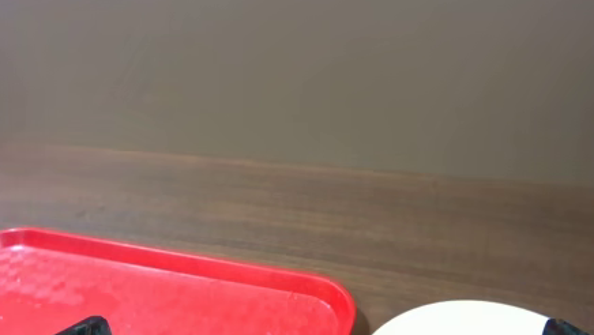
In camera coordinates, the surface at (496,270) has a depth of 40.7 centimeters.
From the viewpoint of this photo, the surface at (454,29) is 52.6 centimeters away.
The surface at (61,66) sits 71.7 centimeters from the camera.
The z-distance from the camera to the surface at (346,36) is 56.8 centimeters.
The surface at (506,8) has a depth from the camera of 50.1 centimeters.
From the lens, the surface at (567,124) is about 52.9 centimeters away.
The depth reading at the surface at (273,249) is 45.8 centimeters.
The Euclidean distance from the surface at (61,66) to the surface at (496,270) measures 68.7 centimeters.
